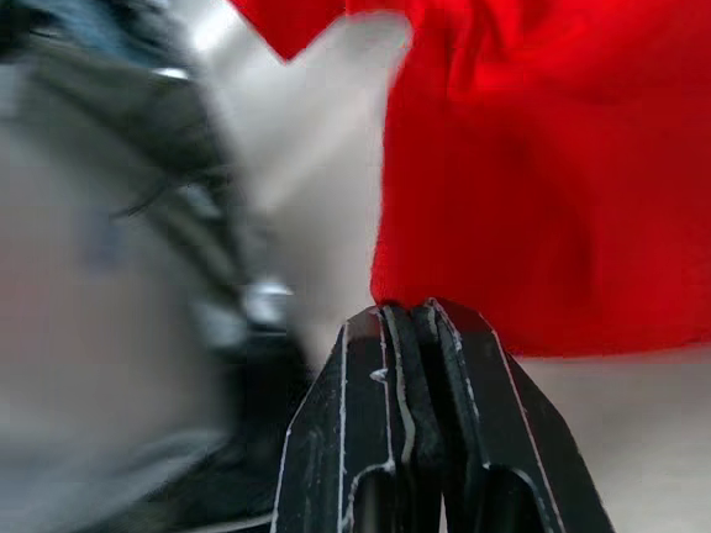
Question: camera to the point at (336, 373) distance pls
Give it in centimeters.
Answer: 6.8 centimeters

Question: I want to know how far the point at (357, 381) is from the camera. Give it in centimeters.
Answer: 6.5 centimeters

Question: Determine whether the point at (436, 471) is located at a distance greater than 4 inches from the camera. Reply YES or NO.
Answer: NO

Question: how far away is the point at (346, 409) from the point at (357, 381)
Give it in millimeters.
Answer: 5 millimeters

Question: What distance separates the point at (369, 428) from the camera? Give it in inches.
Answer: 2.3 inches

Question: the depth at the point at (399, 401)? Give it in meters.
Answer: 0.062 meters

